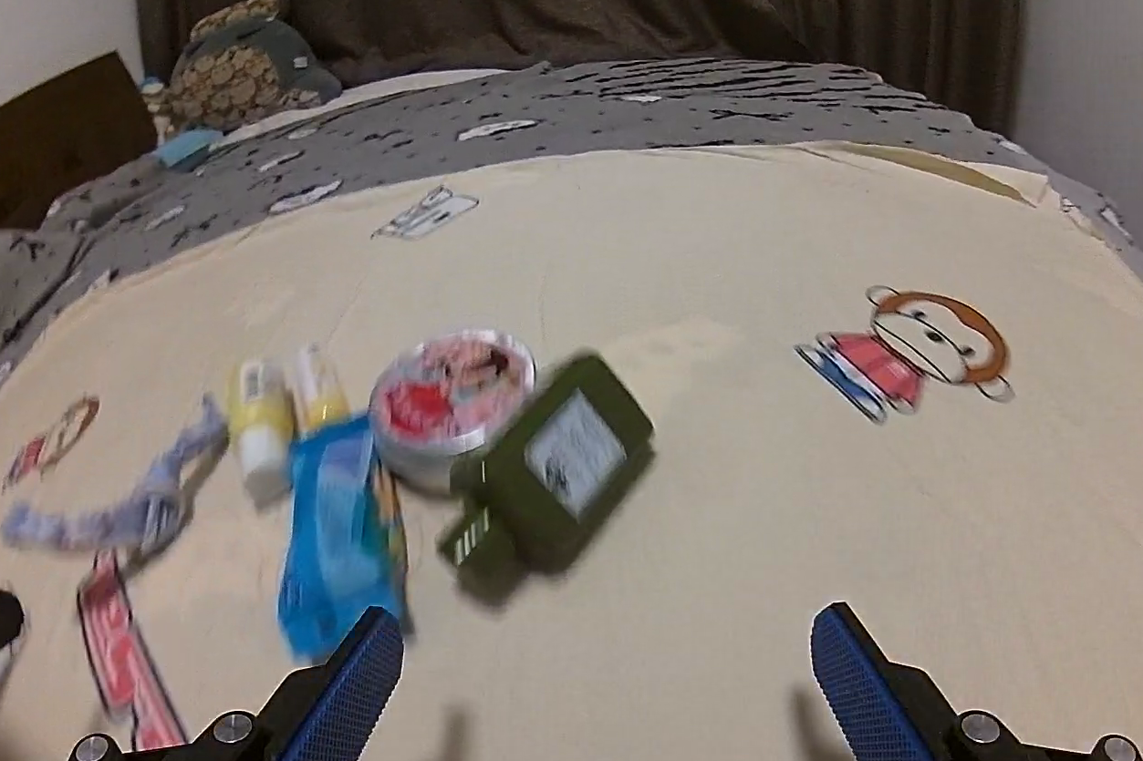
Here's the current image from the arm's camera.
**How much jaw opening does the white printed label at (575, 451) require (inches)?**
1.1 in.

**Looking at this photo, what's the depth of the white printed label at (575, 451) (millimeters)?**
174 mm.

